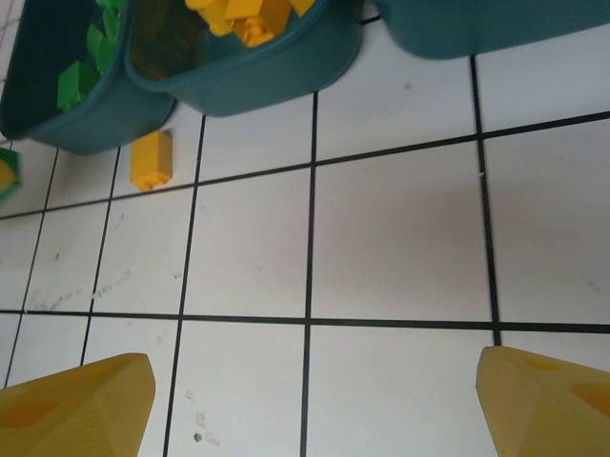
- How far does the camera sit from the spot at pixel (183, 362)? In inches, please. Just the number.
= 10.0
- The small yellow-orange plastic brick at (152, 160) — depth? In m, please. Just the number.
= 0.296
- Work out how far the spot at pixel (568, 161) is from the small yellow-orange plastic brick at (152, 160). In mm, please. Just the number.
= 274
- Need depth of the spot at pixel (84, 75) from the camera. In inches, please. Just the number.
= 13.6
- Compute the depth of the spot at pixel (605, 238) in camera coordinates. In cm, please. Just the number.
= 16.7
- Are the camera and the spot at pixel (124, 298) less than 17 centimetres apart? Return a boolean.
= False
